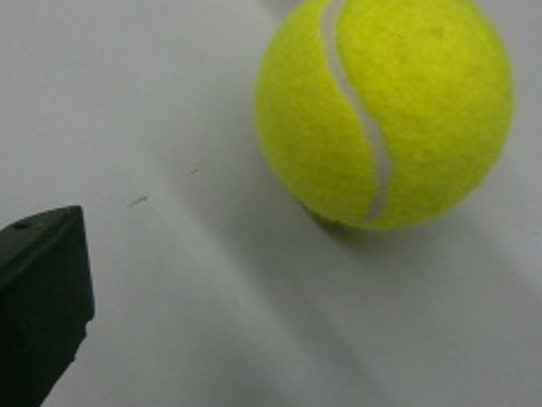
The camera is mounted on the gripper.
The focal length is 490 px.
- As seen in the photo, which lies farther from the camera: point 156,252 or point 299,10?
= point 156,252
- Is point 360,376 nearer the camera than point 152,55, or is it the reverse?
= point 360,376
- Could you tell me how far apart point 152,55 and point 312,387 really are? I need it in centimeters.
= 11.8
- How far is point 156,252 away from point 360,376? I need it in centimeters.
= 6.8
